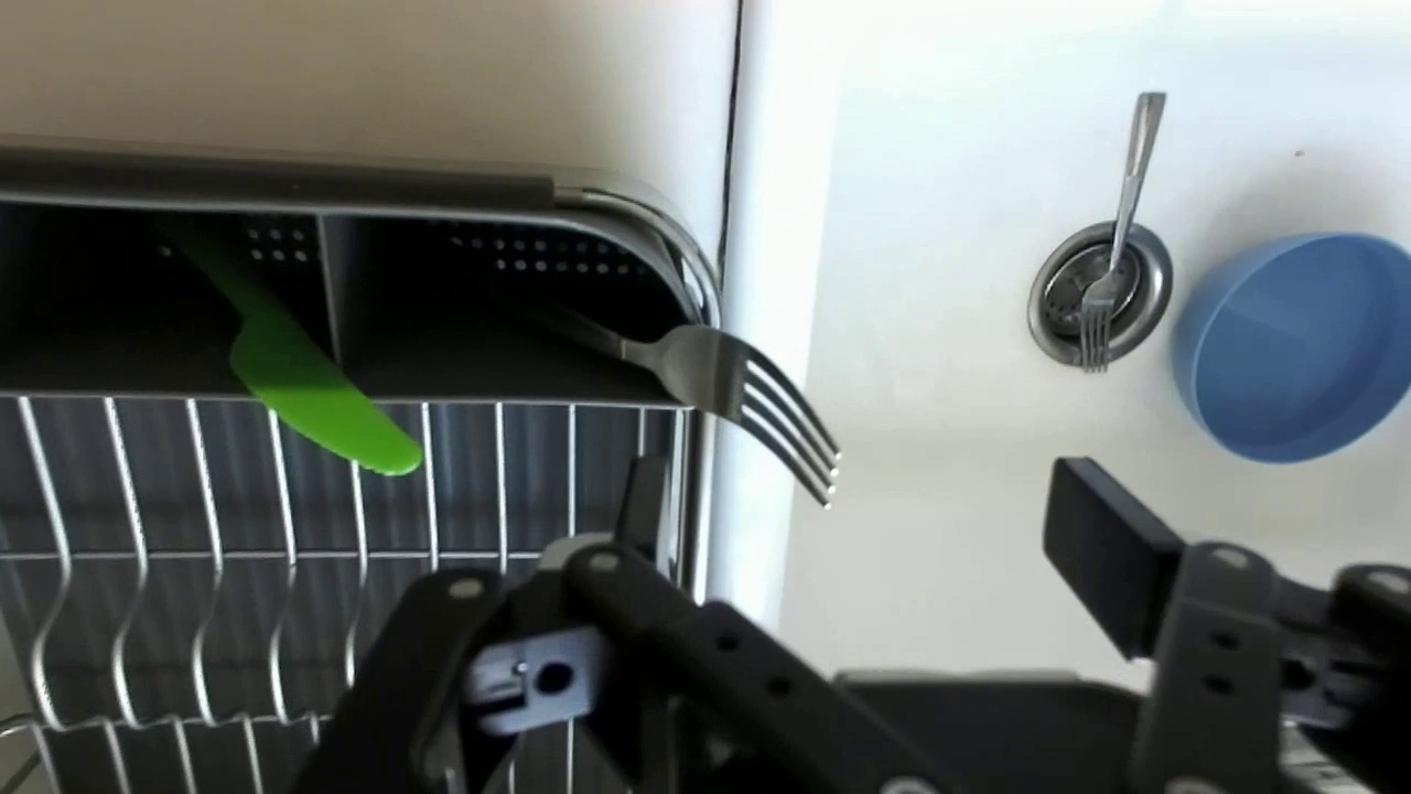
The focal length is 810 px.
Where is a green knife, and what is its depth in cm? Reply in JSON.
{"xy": [310, 386], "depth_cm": 22.4}
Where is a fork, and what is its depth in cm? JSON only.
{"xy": [707, 368], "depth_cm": 22.3}
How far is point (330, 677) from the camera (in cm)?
38.2
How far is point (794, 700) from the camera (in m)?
0.084
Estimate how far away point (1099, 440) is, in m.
0.643
